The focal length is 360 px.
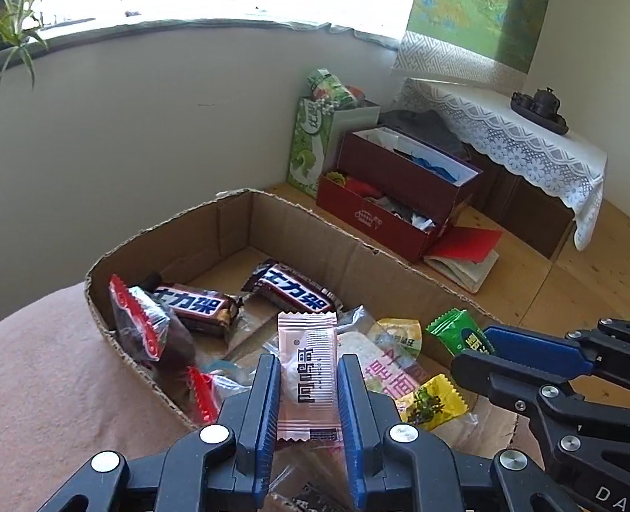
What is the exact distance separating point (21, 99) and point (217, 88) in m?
0.391

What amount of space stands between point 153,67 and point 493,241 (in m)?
0.803

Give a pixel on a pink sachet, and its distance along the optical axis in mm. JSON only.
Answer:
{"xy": [307, 374], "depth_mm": 118}

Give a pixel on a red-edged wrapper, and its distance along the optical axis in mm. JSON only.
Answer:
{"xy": [142, 331], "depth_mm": 170}

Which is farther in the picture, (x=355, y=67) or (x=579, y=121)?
(x=579, y=121)

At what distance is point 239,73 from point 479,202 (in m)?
1.073

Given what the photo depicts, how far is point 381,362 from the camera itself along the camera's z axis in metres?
0.197

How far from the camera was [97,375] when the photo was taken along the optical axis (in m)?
0.207

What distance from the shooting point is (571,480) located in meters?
0.071

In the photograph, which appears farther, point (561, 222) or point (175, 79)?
point (561, 222)

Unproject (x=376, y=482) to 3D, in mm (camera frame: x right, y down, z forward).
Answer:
(14, 48, 66)

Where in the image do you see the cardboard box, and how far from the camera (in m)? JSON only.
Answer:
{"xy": [222, 226], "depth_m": 0.295}

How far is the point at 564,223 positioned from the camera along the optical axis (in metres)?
1.121

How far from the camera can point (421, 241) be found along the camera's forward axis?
740mm

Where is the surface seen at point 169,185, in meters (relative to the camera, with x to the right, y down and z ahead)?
(-0.307, -0.152, 0.715)

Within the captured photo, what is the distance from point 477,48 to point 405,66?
52.3 cm

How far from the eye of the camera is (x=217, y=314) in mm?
234

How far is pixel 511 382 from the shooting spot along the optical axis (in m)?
0.121

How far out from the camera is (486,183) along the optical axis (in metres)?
1.298

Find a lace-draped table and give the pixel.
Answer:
(509, 134)

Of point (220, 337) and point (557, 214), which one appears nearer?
point (220, 337)
